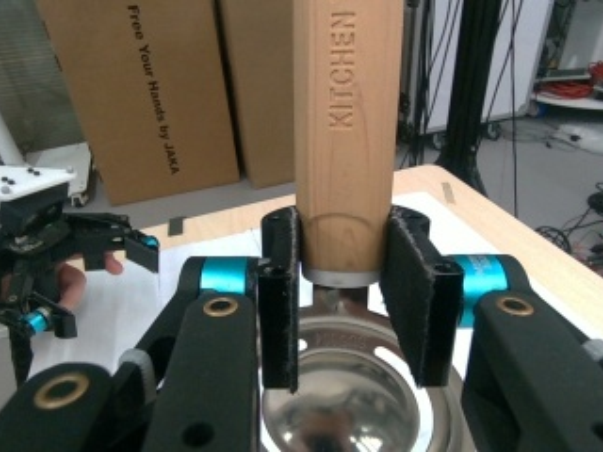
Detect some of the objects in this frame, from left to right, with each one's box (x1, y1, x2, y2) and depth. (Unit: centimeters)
brown cardboard box: [38, 0, 239, 205]; 170.6 cm
brown cardboard box: [217, 0, 294, 188]; 163.5 cm
black cable: [535, 226, 573, 254]; 153.9 cm

